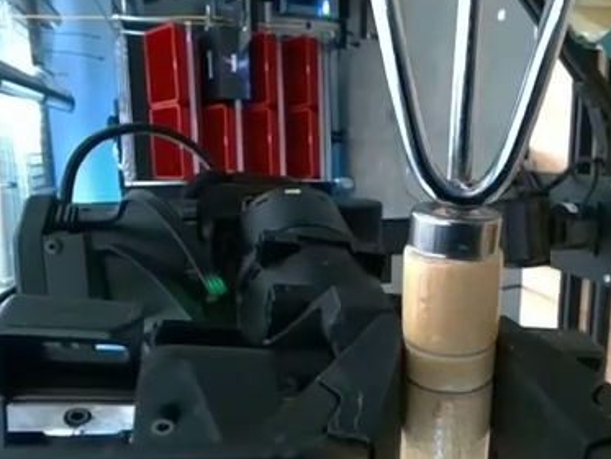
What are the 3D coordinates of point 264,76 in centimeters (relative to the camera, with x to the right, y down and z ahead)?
(-32.4, -129.3, 466.8)

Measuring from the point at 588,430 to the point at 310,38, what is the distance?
15.926ft

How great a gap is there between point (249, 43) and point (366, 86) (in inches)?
43.95

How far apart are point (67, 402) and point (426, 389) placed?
0.360 ft

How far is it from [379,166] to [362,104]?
2.057 feet

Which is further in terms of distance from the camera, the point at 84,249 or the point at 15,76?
the point at 15,76

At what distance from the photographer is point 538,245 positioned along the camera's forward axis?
0.535 m

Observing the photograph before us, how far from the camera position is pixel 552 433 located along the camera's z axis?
6.3cm

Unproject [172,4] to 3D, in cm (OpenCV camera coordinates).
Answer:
(-105.9, -184.5, 466.6)

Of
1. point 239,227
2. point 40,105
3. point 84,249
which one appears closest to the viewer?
point 84,249

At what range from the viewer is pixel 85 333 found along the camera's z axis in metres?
0.158

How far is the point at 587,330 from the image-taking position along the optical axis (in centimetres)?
61.6

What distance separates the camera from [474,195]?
8.8 centimetres

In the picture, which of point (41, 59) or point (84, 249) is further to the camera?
point (41, 59)

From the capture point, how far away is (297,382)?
14.9 centimetres

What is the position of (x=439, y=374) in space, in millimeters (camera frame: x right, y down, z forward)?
(23, 25, 87)

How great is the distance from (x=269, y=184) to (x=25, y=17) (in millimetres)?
5376

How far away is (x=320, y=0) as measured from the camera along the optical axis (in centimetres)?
437.8

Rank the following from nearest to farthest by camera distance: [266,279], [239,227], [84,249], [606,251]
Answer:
1. [266,279]
2. [84,249]
3. [239,227]
4. [606,251]

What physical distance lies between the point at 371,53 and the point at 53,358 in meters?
4.133

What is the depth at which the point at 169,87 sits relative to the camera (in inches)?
190.97

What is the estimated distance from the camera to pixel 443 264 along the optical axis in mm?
85
